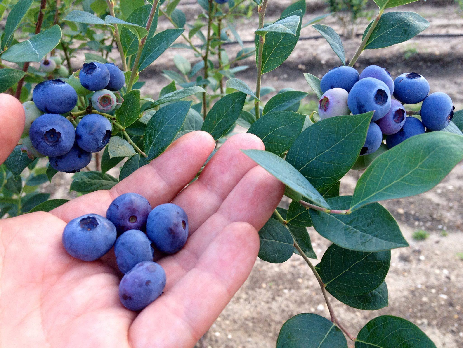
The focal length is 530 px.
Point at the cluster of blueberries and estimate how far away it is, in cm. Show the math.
Location: (384, 107)
Opposite edges: (321, 89), (451, 118)
Size in pixels = √((451 - 321)² + (118 - 89)²) = 133 px
Physical size ≈ 5.3 cm
Depth = focal length · physical size / size in pixels = 530 · 5.3 / 133 = 21.1 cm
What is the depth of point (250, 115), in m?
0.287
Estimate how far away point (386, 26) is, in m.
0.234
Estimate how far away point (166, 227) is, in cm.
23.6
